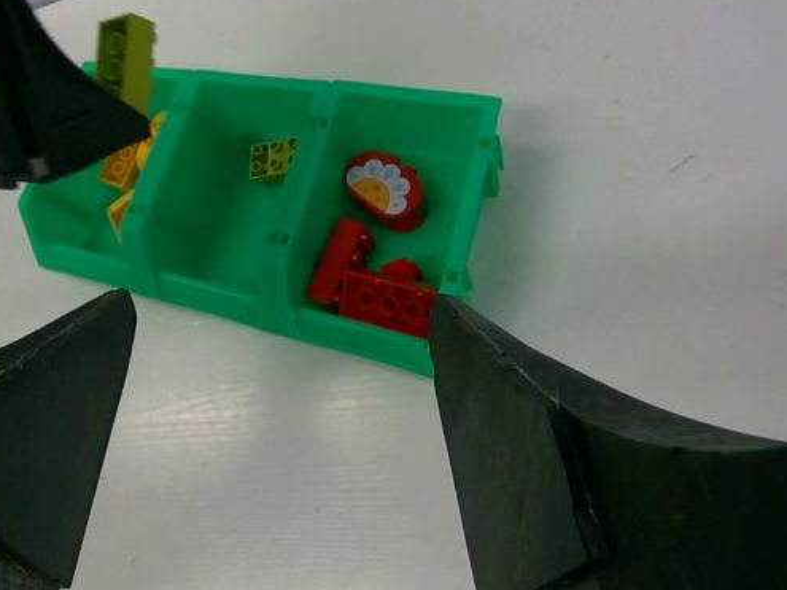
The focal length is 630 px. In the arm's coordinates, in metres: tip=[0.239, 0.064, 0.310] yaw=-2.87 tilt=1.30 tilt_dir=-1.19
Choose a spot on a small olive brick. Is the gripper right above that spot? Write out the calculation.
Small olive brick: at (274, 159)
Going straight down, the gripper lands at: (467, 430)
Error right in the image ~ -0.127 m
Error up in the image ~ 0.209 m
Image right, in the arm's axes = (cos(yaw), sin(yaw)) = (cos(-2.87), sin(-2.87)) = (-0.963, -0.268)
Image up, in the arm's axes = (-sin(yaw), cos(yaw)) = (0.268, -0.963)
Move = error right * image right + error up * image up = -0.127 * (-0.963, -0.268) + 0.209 * (0.268, -0.963) = (0.178, -0.167) m
New position = tip + move = (0.239, 0.064) + (0.178, -0.167) = (0.417, -0.103) m
Length of the move = sqrt(0.178**2 + (-0.167)**2) = 0.244 m
Lined up (within 0.02 m)? 0.244 >= 0.02, so no
